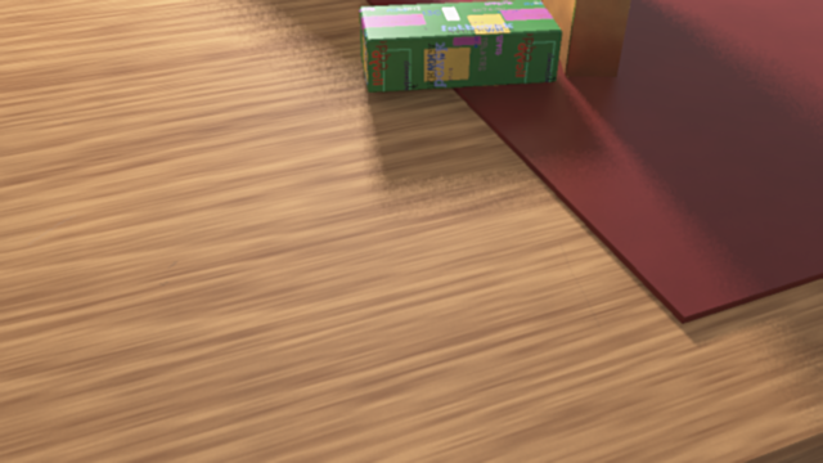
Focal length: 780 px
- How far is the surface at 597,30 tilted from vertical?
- ~0 deg
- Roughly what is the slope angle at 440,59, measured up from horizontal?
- ~90 deg
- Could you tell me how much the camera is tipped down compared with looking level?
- ~37 deg
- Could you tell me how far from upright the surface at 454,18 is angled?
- ~90 deg
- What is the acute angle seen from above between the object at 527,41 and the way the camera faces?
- ~82 deg
